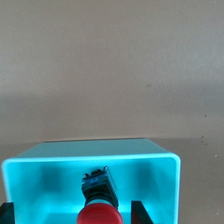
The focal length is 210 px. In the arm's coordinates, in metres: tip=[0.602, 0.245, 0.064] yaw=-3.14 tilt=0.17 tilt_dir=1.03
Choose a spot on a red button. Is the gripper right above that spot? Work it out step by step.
Red button: at (98, 222)
Where the gripper would land: (83, 168)
Offset right in the picture ≈ 0.020 m
Offset up in the picture ≈ -0.012 m
Picture right, in the arm's axes = (cos(yaw), sin(yaw)) = (cos(-3.14), sin(-3.14)) = (-1.000, -0.002)
Picture up, in the arm's axes = (-sin(yaw), cos(yaw)) = (0.002, -1.000)
Move = offset right · picture right + offset up · picture up = 0.020 · (-1.000, -0.002) + (-0.012) · (0.002, -1.000) = (-0.020, 0.012) m
Goal = tip + move = (0.602, 0.245) + (-0.020, 0.012) = (0.582, 0.257) m
Distance to move = √((-0.020)² + 0.012²) = 0.023 m
Lined up (within 0.02 m)? 0.023 ≥ 0.02, so no
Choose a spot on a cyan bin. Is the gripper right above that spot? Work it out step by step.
Cyan bin: at (171, 174)
Where the gripper would land: (83, 168)
Offset right in the picture ≈ 0.079 m
Offset up in the picture ≈ 0.022 m, ignoring height (the point only appears below the landing spot because of the viewpoint)
Picture right, in the arm's axes = (cos(yaw), sin(yaw)) = (cos(-3.14), sin(-3.14)) = (-1.000, -0.002)
Picture up, in the arm's axes = (-sin(yaw), cos(yaw)) = (0.002, -1.000)
Move = offset right · picture right + offset up · picture up = 0.079 · (-1.000, -0.002) + 0.022 · (0.002, -1.000) = (-0.079, -0.022) m
Goal = tip + move = (0.602, 0.245) + (-0.079, -0.022) = (0.523, 0.223) m
Distance to move = √((-0.079)² + (-0.022)²) = 0.082 m
Lined up (within 0.02 m)? 0.082 ≥ 0.02, so no
